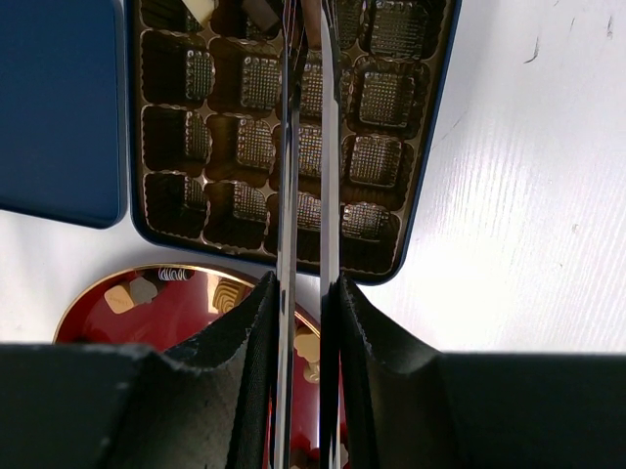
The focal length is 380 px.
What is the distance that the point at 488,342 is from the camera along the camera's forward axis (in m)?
0.302

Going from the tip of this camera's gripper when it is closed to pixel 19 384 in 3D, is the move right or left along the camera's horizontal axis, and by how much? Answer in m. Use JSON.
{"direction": "left", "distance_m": 0.022}

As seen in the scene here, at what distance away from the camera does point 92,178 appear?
12.39 inches

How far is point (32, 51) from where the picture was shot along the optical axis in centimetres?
29.0

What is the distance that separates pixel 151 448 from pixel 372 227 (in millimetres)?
255

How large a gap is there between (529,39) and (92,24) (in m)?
0.299

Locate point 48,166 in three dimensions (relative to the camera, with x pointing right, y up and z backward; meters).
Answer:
(-0.224, 0.057, -0.319)

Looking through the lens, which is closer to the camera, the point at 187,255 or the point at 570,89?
the point at 570,89

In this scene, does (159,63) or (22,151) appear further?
(22,151)

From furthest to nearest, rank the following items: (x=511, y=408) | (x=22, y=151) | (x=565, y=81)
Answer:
1. (x=22, y=151)
2. (x=565, y=81)
3. (x=511, y=408)

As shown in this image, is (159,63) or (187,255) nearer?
(159,63)

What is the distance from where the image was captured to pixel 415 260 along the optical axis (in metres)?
0.291

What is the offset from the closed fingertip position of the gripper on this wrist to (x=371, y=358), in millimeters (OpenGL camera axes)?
(13, -4, 80)

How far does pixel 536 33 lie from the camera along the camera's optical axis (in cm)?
23.2

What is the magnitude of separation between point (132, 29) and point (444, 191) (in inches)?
8.79

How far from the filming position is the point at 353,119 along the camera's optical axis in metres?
0.261

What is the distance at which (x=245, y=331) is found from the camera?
8.8 cm

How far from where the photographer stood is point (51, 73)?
293mm

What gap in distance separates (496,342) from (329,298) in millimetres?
230

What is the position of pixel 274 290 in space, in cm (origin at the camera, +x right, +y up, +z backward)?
(-1.3, -1.8, -12.4)

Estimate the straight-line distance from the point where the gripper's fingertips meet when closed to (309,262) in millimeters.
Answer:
100

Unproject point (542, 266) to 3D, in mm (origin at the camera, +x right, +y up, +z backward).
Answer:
(165, -23, -276)

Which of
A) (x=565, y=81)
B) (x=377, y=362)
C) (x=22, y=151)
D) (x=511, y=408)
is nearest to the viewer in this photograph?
(x=511, y=408)

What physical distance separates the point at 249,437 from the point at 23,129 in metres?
0.352

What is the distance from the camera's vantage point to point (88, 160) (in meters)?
0.310

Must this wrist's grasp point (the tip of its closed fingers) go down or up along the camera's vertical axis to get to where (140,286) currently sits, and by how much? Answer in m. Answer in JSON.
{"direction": "down", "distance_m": 0.026}

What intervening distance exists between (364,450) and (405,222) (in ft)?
0.552
